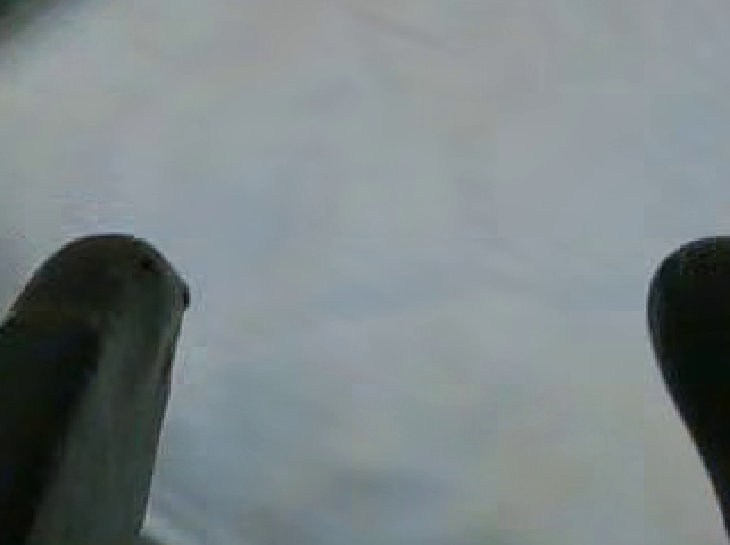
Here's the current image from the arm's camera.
### Report the depth value at the white mattress @ (535, 66). I need it in mm. Just the number.
377

### Report the depth value at pixel (14, 148). I need it in mm. Just the number.
411

### Report the depth value at pixel (285, 359). I need it in mm. Just the number.
303

### Report the depth value at pixel (424, 443). I need it in mm. Just the number.
272

### Report the depth value at pixel (7, 69). I need it in mm. Just the number.
453

### Report the depth value at pixel (53, 128). I need it in mm. Just the number.
412

